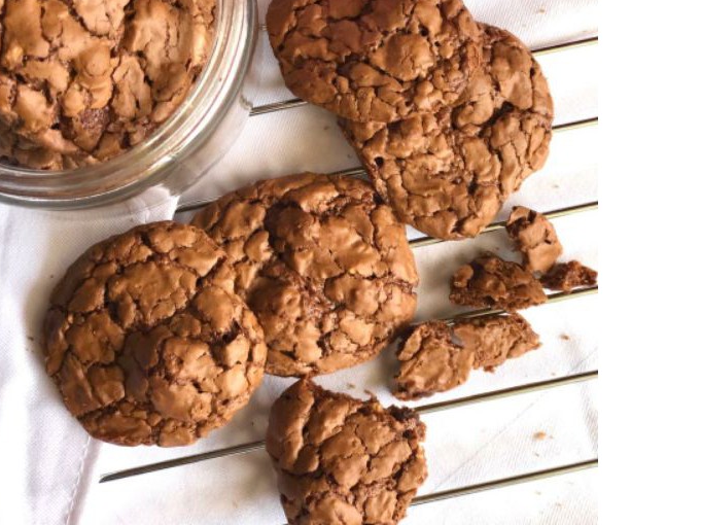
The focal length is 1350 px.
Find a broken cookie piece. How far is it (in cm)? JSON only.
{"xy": [457, 352], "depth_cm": 41.8}
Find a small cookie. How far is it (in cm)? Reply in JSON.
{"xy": [150, 338], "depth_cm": 38.7}
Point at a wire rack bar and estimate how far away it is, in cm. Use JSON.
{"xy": [420, 408], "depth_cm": 42.5}
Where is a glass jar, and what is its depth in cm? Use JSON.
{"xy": [228, 53], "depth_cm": 35.8}
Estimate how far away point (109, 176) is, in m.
0.35
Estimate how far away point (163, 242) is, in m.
0.40
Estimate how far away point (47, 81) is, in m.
0.32
